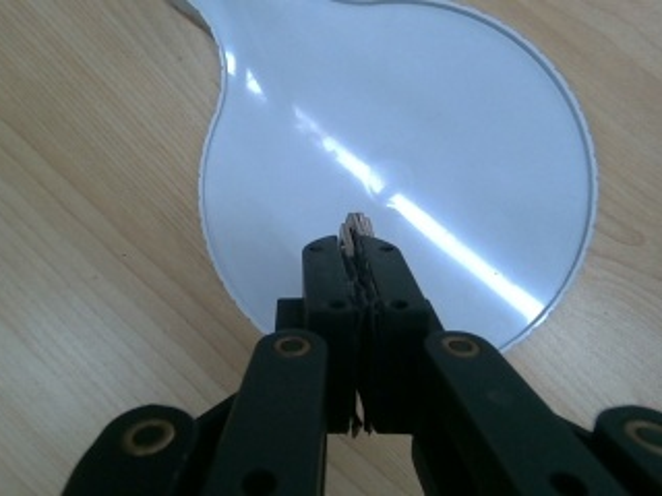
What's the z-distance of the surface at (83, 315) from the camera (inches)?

8.4in

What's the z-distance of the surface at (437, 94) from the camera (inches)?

7.9in

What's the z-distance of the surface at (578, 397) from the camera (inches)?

7.8in

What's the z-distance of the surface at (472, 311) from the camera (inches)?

7.6in

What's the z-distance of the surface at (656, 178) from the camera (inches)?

7.9in

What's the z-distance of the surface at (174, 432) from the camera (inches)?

2.2in

